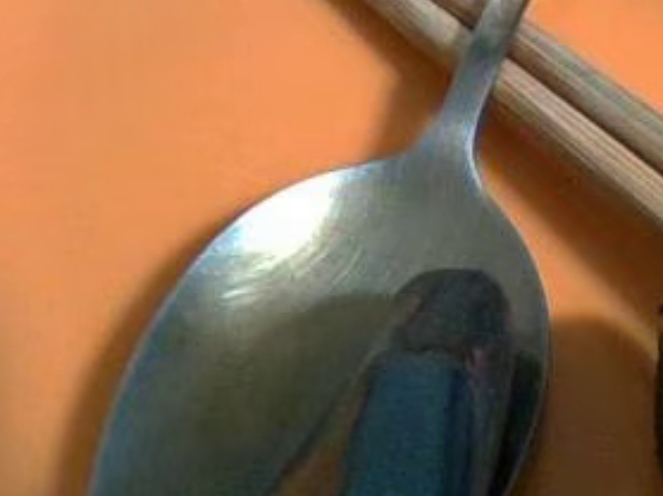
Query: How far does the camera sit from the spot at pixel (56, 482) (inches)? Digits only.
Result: 4.1
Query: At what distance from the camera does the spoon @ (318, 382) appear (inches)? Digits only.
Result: 4.2
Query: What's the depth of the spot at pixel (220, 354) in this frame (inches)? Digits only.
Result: 4.3
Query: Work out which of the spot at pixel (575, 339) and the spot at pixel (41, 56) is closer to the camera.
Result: spot at pixel (575, 339)
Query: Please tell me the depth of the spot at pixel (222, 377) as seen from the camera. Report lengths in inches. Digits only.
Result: 4.3
